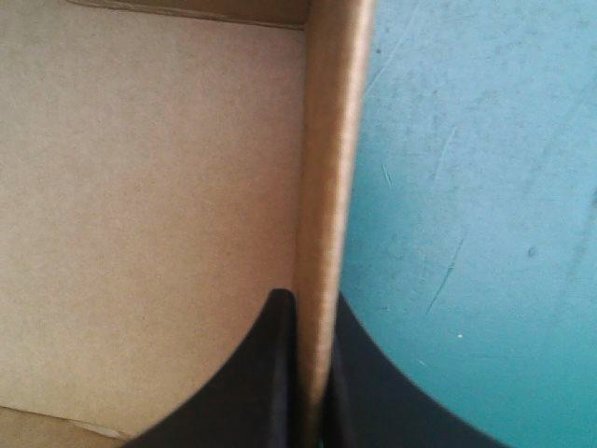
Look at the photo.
Q: How far back from the lens is the point at (430, 21) (cm)?
A: 20.6
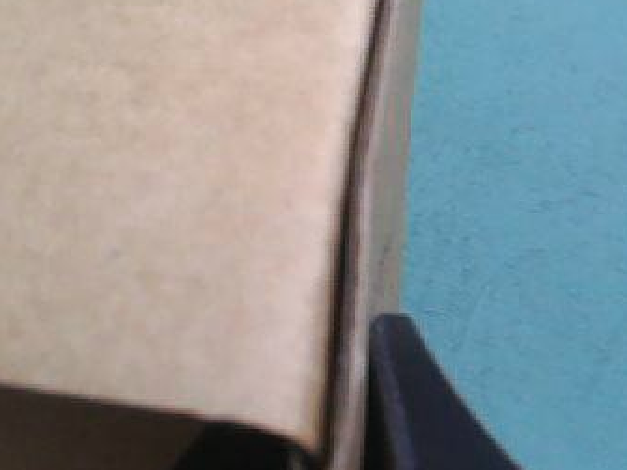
Q: How far back from the lens is the point at (564, 340) (cm)?
A: 30.3
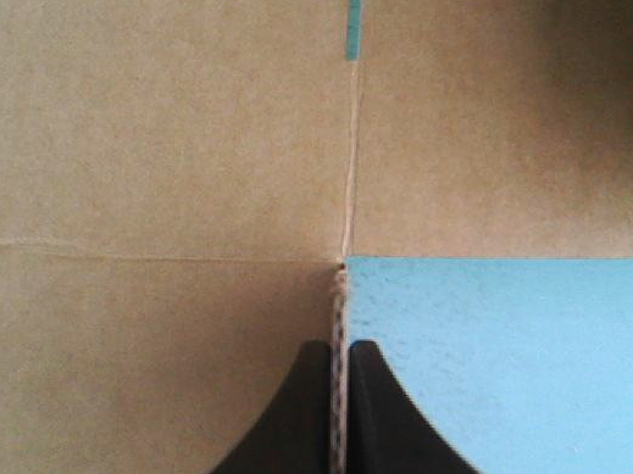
Q: How far back from the lens is the point at (409, 429) (cm)?
A: 8.6
